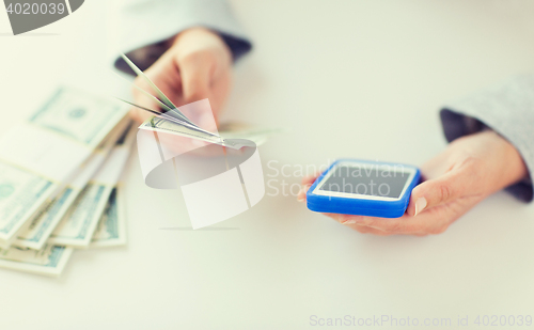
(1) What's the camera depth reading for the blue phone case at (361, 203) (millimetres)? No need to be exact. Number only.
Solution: 438
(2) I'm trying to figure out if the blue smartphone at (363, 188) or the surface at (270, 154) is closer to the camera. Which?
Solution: blue smartphone at (363, 188)
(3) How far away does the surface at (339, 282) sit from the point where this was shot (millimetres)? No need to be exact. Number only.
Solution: 488
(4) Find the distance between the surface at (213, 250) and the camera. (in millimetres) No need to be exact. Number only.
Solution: 512
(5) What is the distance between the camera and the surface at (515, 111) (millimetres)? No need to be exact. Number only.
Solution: 590
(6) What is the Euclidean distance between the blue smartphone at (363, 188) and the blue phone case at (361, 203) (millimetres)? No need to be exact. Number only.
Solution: 40
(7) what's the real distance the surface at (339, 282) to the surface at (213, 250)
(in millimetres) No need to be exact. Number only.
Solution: 119
